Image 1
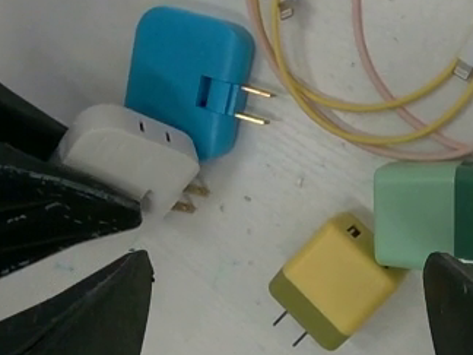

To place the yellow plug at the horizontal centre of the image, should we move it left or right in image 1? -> left
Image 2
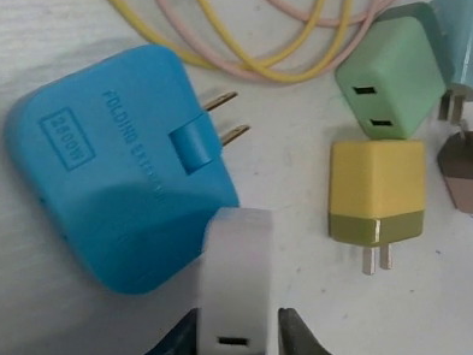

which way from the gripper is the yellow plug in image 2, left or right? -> right
